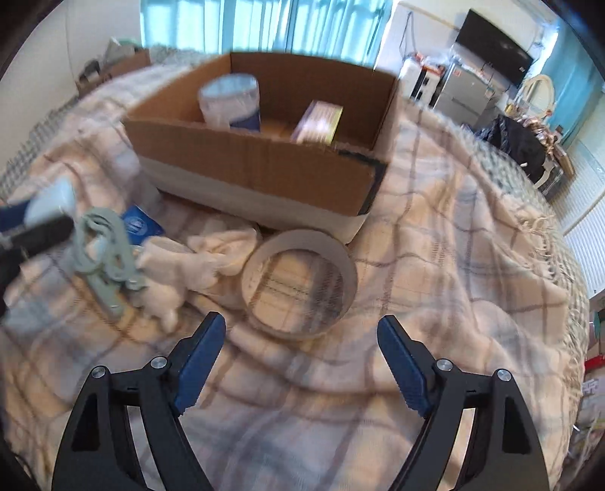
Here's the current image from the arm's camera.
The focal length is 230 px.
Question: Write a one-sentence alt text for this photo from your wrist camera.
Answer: A robot gripper reaches over a plaid blanket scattered with household items in a bright room.

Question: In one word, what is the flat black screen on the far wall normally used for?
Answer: Viewing

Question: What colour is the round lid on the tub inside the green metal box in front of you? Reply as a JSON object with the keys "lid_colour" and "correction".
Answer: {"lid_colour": "white", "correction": "The box is brown cardboard, not green metal."}

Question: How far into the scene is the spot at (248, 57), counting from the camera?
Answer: 210 millimetres

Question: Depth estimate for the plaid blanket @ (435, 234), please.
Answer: 206 millimetres

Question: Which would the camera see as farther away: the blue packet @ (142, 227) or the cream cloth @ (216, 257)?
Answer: the blue packet

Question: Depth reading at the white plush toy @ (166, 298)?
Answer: 151 millimetres

